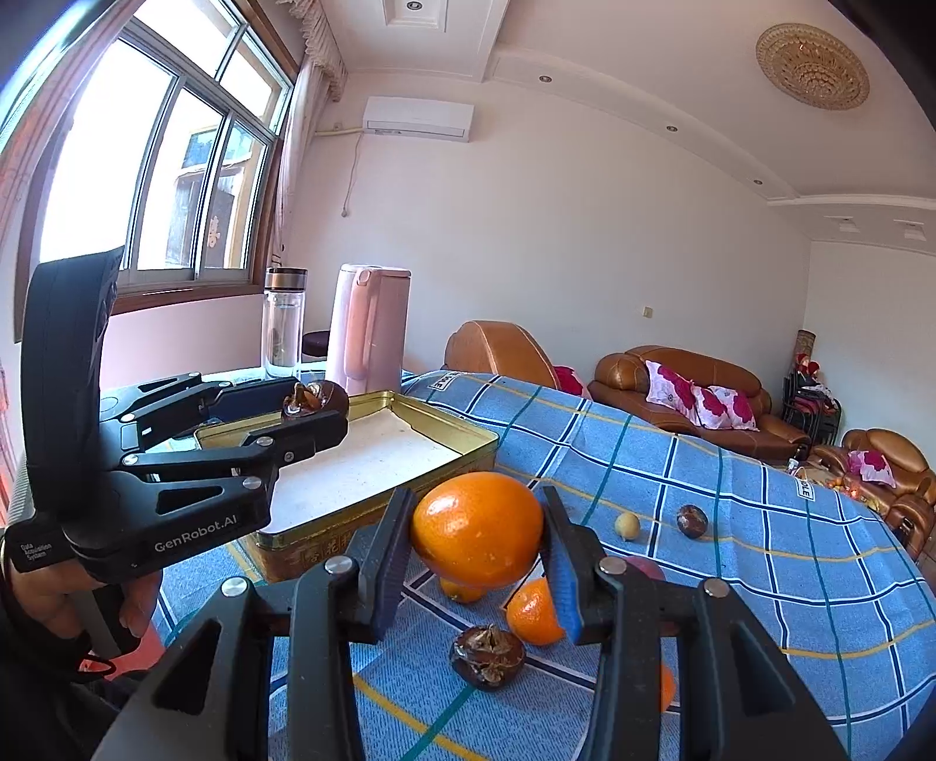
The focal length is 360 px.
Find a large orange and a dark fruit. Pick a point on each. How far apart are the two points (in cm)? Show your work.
Large orange: pixel (475, 530), depth ≈ 9.0 cm
Dark fruit: pixel (485, 656), depth ≈ 16.1 cm
Gap in the image plane ≈ 10.5 cm
Depth gap = 16.1 − 9.0 = 7.1 cm
Total distance = √(gap in the image plane² + depth gap²) = √(10.5² + 7.1²) = 12.7 cm
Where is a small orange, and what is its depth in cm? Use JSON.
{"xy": [531, 611], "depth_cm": 18.9}
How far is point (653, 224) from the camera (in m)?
2.509
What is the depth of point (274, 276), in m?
0.429
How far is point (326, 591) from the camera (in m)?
0.063
